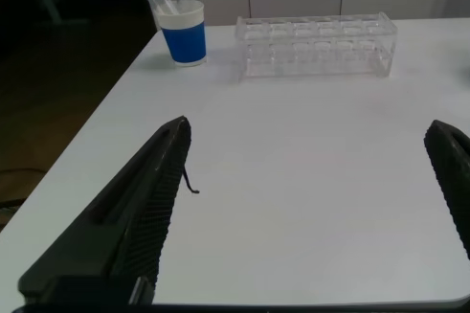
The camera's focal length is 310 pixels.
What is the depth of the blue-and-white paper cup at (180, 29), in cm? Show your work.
Physical size ≈ 10.2 cm
Opposite edges: (179, 3), (182, 65)
Size in the image = √((182 − 179)² + (65 − 3)²) = 62 px
Distance = focal length × physical size ÷ size in the image = 310 × 10.2 ÷ 62 = 51.0 cm
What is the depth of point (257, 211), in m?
0.30
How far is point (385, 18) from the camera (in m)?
0.47
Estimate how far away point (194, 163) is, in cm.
34.9
